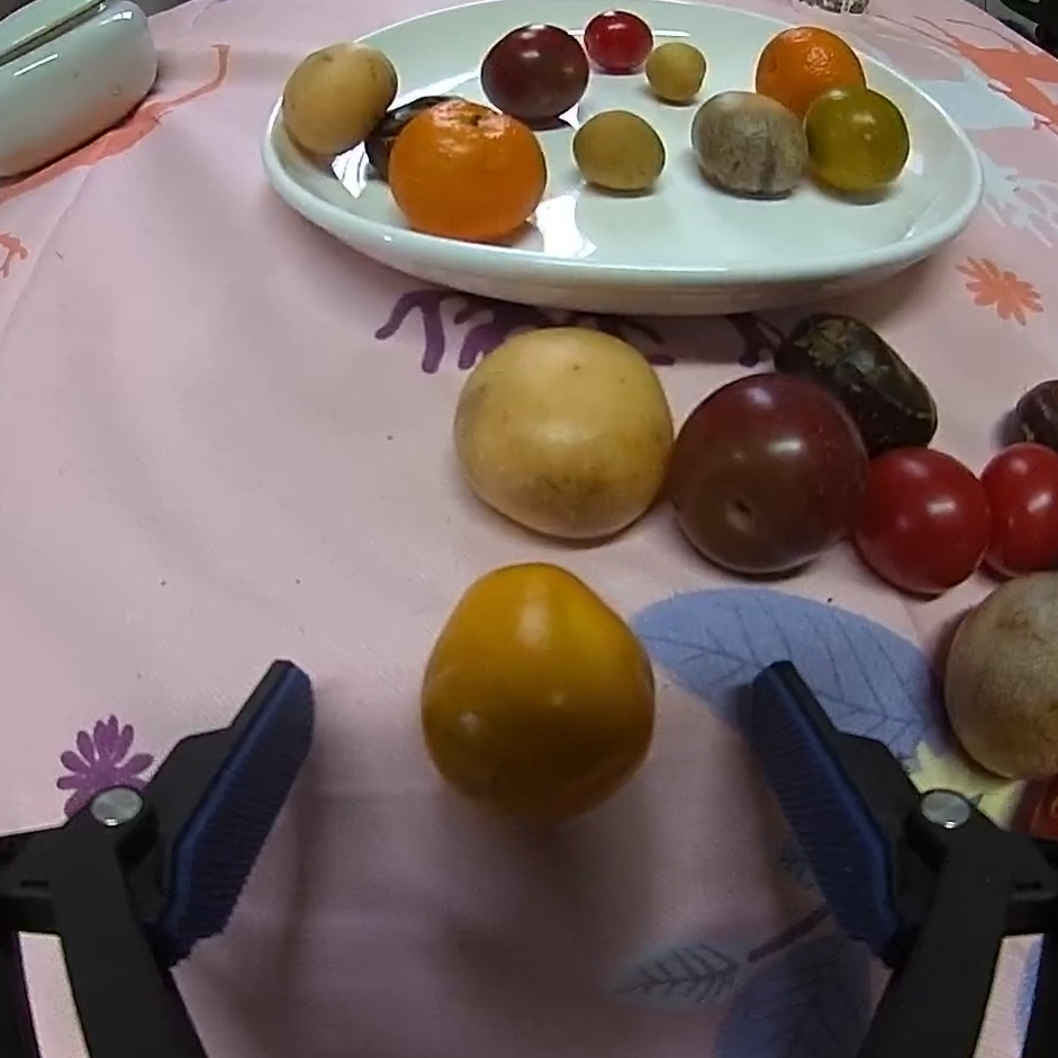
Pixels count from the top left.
Query: Would sliding the dark plum a little leftward in the image bring it nearer to the tan round fruit seen at (1039,674)?
Result: no
Query: Cutting a strip off one side of this photo to lose the tan round fruit seen at (1039,674) but keep the dark plum, which side should I cut, right or left?
Result: right
